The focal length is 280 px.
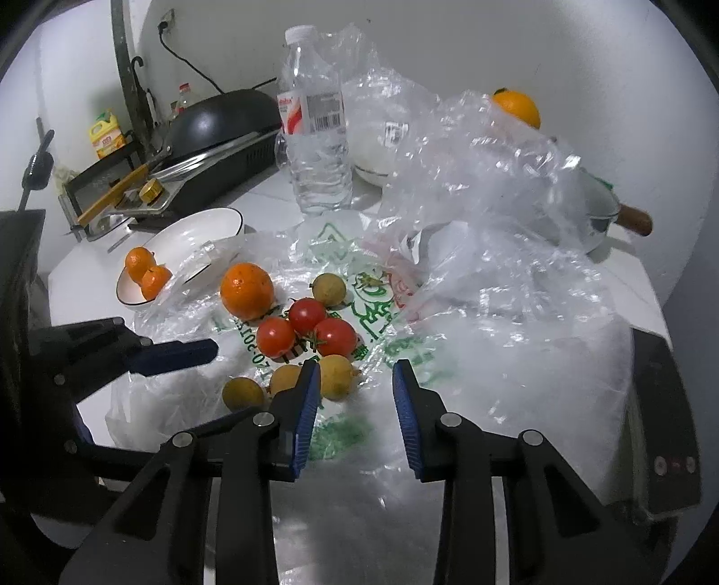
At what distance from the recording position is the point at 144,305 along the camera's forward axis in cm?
20.6

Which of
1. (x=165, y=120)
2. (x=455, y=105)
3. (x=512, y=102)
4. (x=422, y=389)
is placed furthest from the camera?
(x=165, y=120)

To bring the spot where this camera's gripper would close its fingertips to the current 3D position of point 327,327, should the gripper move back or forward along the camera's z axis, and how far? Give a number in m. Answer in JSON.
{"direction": "forward", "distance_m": 0.045}

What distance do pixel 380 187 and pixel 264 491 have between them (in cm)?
37.2

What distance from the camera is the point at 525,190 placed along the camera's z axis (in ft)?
0.41

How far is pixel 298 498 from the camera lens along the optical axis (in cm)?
11.7

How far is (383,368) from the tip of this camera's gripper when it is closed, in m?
0.05

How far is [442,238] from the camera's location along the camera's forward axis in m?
0.17

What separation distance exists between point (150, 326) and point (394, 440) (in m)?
0.21

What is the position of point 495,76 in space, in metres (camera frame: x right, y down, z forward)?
(0.259, -0.402, 0.342)

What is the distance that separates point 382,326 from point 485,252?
8.9 cm

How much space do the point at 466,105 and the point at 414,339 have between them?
175 millimetres

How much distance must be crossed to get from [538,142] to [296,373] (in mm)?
201

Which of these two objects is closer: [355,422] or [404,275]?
[355,422]

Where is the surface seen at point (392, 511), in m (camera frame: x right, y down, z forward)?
(0.019, 0.111, 0.108)

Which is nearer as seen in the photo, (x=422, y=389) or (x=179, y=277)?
(x=422, y=389)

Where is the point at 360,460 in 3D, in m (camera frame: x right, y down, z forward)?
(0.003, 0.091, 0.132)

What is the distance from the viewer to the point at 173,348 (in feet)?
0.45

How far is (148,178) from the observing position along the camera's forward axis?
1.303 ft

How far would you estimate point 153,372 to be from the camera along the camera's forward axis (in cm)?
12.5

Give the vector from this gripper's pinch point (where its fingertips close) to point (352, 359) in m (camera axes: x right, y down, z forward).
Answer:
(-0.003, 0.007, 0.052)

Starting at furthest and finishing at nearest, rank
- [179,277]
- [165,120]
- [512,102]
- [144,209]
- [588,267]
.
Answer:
[165,120] > [144,209] > [512,102] > [179,277] > [588,267]

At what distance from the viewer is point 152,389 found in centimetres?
16.9

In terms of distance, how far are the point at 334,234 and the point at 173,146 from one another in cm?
44.1

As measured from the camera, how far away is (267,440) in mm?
71

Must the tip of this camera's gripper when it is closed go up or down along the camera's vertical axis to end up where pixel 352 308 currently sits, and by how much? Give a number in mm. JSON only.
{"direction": "up", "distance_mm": 25}

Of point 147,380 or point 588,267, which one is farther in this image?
point 147,380
